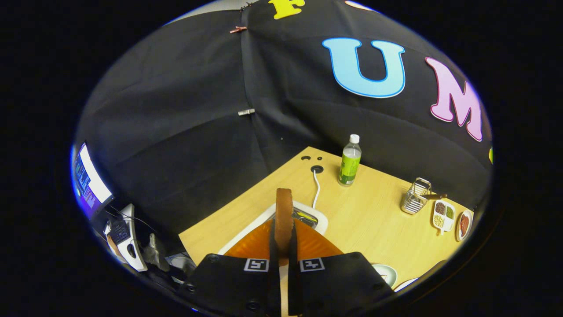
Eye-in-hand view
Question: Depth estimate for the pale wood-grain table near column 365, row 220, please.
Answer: approximately 0.361 metres

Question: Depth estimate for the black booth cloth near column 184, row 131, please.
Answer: approximately 0.538 metres

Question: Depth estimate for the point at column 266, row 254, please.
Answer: approximately 0.079 metres

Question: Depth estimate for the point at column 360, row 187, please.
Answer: approximately 0.483 metres

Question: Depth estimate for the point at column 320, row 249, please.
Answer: approximately 0.084 metres

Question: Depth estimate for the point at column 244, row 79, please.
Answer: approximately 0.665 metres

